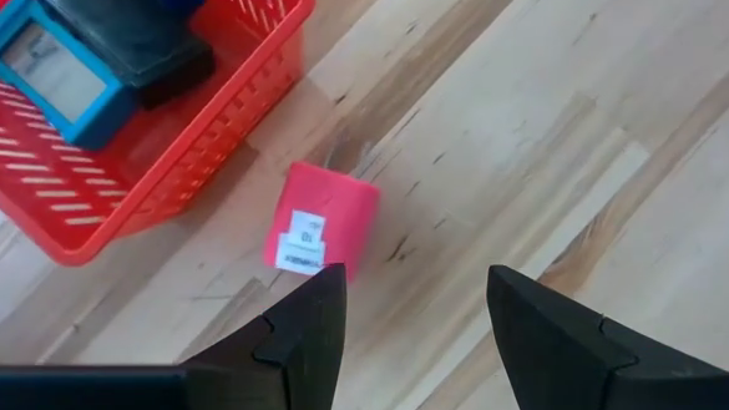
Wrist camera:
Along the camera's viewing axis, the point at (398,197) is 168 mm out.
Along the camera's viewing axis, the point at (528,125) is 167 mm out.
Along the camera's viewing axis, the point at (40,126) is 166 mm out.
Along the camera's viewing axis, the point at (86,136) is 167 mm out.
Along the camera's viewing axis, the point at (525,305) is 78 mm out.
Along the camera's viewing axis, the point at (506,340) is 87 mm out.
